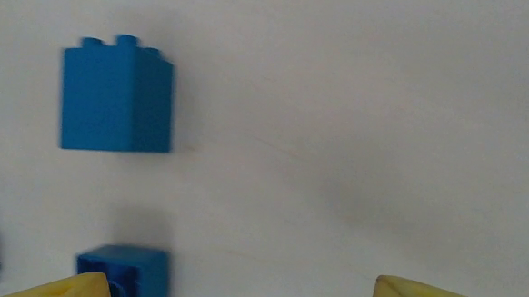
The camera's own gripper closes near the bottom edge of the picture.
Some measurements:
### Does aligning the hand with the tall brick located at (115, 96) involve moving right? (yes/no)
no

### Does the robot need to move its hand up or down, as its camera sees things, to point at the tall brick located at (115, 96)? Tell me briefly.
Direction: up.

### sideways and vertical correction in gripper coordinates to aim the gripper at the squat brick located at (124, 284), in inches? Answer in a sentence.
It's 1.8 inches left and 1.3 inches down.

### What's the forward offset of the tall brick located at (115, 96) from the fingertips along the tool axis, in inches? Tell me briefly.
Looks like 2.2 inches.

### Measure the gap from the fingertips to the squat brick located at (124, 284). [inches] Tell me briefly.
2.6 inches away.

